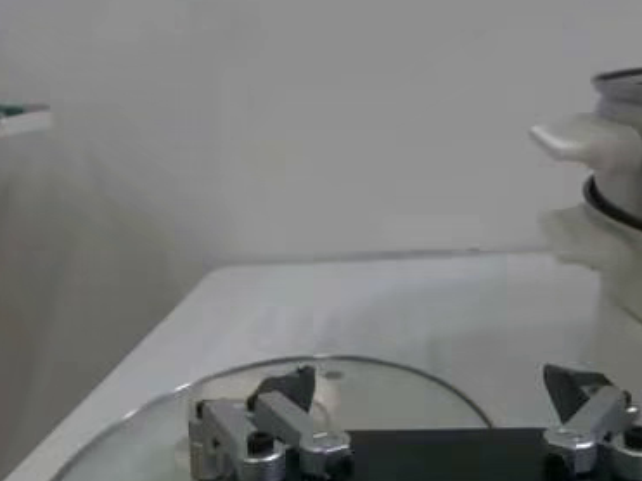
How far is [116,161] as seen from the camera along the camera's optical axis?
28.62 inches

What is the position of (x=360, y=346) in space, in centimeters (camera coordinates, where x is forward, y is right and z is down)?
(50.5, 3.7, 9.4)

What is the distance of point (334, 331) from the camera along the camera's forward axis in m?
0.54

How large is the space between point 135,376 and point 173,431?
10.5 cm

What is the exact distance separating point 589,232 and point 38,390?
804 mm

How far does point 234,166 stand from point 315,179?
0.324 ft

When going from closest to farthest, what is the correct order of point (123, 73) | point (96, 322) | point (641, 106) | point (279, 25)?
point (641, 106)
point (279, 25)
point (123, 73)
point (96, 322)

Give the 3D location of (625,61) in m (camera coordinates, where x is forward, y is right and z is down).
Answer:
(0.579, 0.332, -0.196)

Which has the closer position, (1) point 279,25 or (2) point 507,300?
(2) point 507,300

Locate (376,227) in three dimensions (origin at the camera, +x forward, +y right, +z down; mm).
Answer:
(696, 70, -16)

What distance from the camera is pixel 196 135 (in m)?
0.70

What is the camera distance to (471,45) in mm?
606

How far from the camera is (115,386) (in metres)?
0.50

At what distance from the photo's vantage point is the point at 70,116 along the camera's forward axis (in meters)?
0.72

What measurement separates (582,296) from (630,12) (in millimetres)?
307

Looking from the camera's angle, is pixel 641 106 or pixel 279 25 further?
pixel 279 25

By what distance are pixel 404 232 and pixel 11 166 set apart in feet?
1.60

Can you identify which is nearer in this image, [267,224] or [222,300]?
[222,300]

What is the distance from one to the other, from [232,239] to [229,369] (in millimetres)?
269

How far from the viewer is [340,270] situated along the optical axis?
68.5cm

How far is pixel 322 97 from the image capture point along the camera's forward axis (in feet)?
2.15

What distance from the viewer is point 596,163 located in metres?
0.28

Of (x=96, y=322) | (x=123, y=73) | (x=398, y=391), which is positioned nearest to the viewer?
(x=398, y=391)
